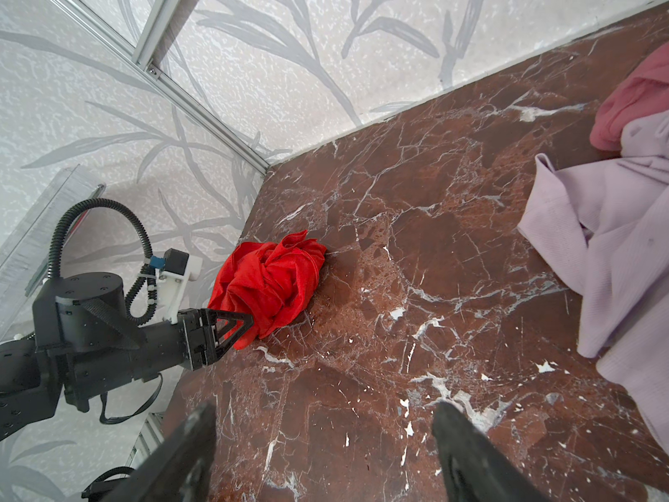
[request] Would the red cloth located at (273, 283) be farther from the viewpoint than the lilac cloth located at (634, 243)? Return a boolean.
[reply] True
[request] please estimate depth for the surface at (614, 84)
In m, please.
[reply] 0.328 m
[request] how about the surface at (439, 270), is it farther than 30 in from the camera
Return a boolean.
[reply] False
